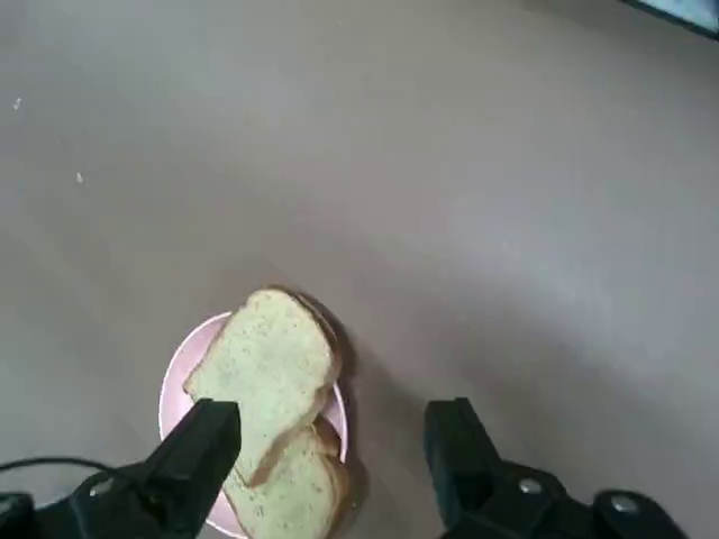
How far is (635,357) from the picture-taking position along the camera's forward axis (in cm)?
30.0

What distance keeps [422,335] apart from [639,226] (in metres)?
0.177

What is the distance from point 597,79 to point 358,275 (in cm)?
23.9

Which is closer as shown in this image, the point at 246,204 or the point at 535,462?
the point at 535,462

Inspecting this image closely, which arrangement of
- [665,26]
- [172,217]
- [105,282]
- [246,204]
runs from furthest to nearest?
[105,282] → [172,217] → [246,204] → [665,26]

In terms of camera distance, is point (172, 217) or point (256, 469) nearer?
point (256, 469)

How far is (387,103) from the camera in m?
0.383

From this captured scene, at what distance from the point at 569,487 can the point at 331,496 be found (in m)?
0.174

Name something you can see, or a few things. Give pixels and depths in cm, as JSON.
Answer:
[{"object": "bread slices", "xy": [270, 393], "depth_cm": 35.3}]

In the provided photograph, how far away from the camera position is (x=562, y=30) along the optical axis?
13.11 inches

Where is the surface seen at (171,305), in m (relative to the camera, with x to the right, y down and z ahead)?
(-0.204, 0.034, 0.461)

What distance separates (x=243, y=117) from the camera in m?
0.442

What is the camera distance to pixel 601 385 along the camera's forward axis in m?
0.306

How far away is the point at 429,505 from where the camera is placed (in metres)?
0.345

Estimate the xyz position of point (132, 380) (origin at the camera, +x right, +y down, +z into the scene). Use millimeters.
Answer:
(-254, 117, 475)

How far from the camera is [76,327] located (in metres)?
0.514

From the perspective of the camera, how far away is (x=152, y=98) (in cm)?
49.2

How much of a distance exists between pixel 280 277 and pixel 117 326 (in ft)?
0.724
